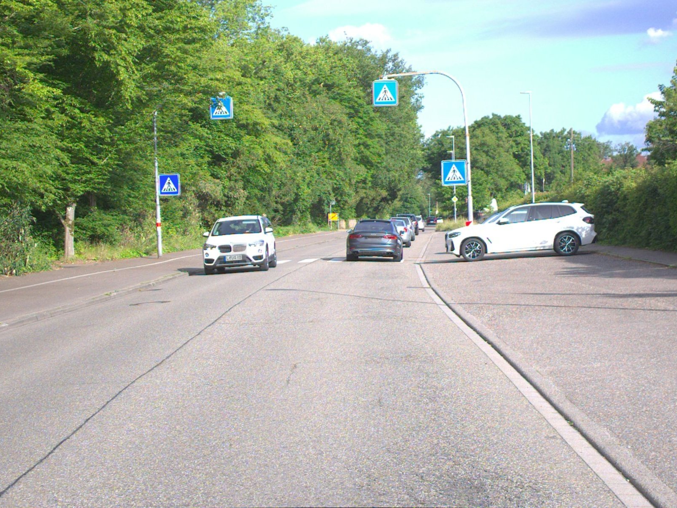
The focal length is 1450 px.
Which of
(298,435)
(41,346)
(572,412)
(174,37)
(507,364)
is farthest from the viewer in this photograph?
(174,37)

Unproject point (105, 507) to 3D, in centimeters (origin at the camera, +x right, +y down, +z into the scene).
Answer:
(-119, 128, 739)

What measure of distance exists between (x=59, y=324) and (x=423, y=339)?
667cm

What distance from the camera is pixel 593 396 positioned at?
1113cm

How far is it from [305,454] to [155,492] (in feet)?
4.19

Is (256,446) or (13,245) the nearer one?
(256,446)

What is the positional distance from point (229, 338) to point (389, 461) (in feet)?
29.4

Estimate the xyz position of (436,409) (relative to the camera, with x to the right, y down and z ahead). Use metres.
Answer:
(0.74, 1.15, 10.88)

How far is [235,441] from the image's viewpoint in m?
9.41

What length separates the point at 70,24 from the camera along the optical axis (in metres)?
41.4

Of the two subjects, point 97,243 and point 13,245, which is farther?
point 97,243

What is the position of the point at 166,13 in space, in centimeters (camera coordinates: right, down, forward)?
(-662, -919, 5586)

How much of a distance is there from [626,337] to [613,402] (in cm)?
488

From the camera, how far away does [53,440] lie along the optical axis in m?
9.75

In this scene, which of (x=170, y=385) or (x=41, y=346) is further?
(x=41, y=346)

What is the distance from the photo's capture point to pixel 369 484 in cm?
786

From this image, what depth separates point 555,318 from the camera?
744 inches

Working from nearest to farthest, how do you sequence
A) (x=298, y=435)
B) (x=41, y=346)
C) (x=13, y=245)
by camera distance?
(x=298, y=435) < (x=41, y=346) < (x=13, y=245)

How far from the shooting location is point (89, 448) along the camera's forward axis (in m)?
9.27

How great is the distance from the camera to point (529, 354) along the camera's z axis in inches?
560

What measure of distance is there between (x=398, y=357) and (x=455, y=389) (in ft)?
8.55

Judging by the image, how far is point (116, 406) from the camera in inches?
446

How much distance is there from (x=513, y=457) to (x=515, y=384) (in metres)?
3.54
